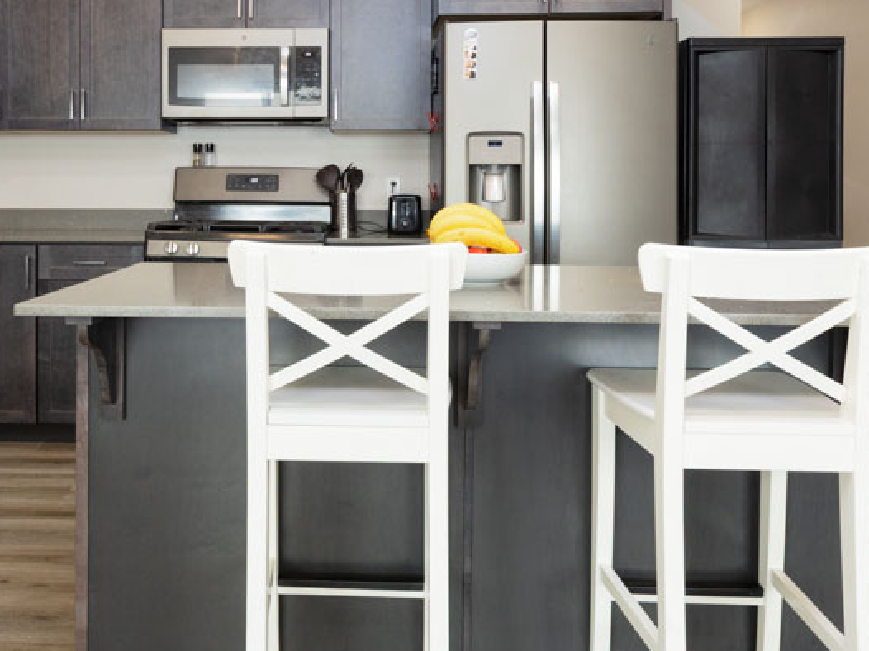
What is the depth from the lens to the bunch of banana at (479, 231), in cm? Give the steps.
Edge pixels: (427, 228), (521, 249)
Real size across the view: about 22.0 cm
Size in pixels = sqrt((521 - 427)^2 + (249 - 228)^2) = 96 px
Focal length: about 990 px
Depth = focal length * real size / size in pixels = 990 * 22.0 / 96 = 226.9 cm
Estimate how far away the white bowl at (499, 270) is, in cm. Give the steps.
Edge pixels: (464, 270), (523, 270)
Real size across the view: about 13.1 cm
Size in pixels = 523 - 464 = 59 px
Depth = focal length * real size / size in pixels = 990 * 13.1 / 59 = 219.8 cm
